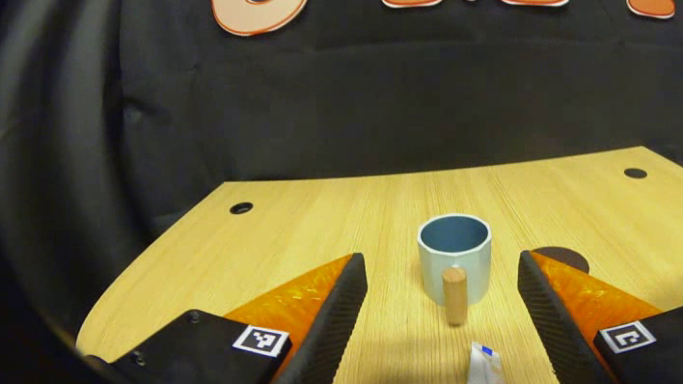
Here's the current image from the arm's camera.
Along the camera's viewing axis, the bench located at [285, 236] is 0.486m out.
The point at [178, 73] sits 0.702m from the camera.
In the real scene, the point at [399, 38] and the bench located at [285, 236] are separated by 0.492m, point to point.
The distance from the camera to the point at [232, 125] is 0.737m.
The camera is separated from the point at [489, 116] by 0.593m.
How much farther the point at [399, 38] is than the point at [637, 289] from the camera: 0.363m.
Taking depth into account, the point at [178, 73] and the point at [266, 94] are 0.292m apart.
